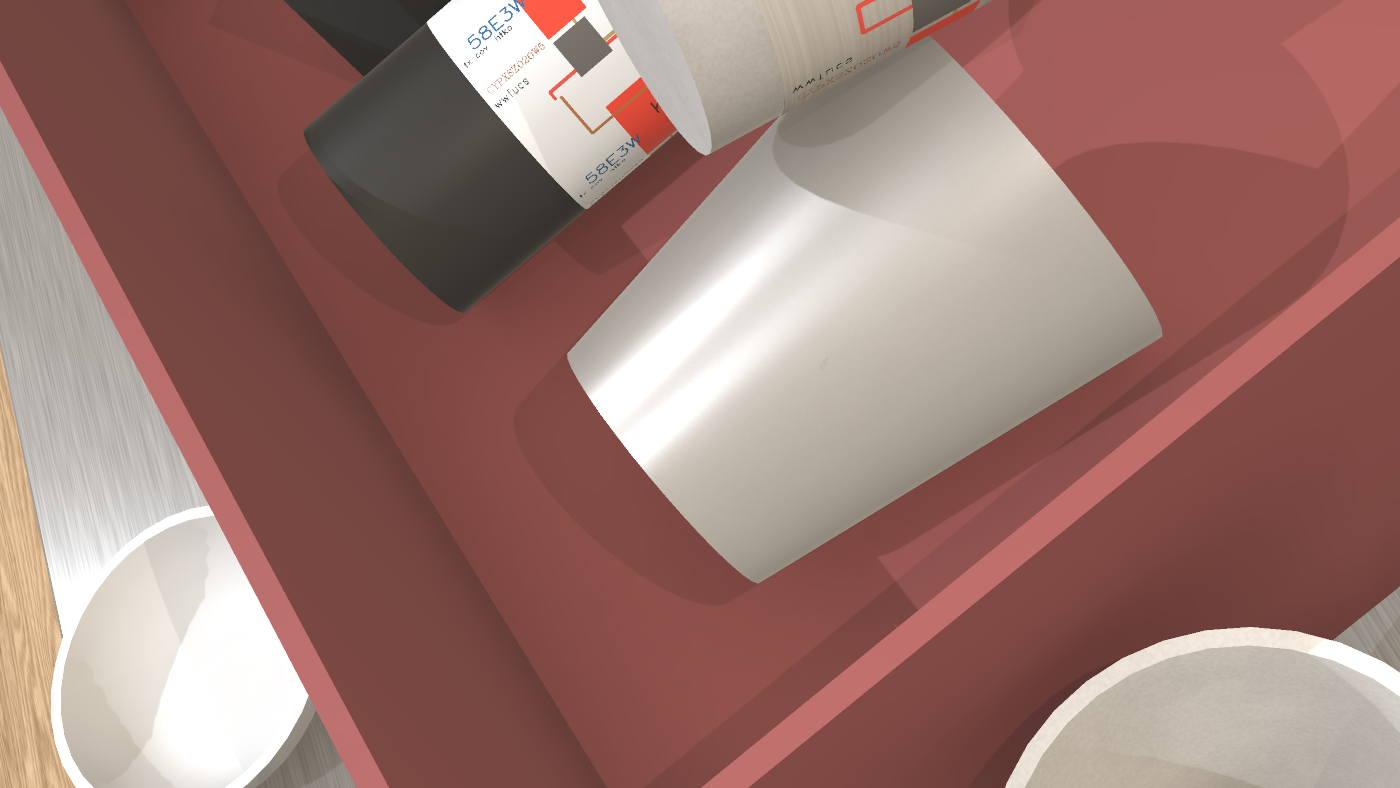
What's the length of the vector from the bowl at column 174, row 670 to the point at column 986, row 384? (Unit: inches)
approximately 9.3 inches
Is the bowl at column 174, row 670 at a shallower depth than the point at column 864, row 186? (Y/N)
N
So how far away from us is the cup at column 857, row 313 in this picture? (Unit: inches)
approximately 14.9 inches
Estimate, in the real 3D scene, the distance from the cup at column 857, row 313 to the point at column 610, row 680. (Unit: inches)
approximately 4.9 inches
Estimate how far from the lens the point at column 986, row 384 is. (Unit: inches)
approximately 15.2 inches
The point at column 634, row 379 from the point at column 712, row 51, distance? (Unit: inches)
approximately 3.1 inches
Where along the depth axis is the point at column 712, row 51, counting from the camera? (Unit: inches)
approximately 13.3 inches
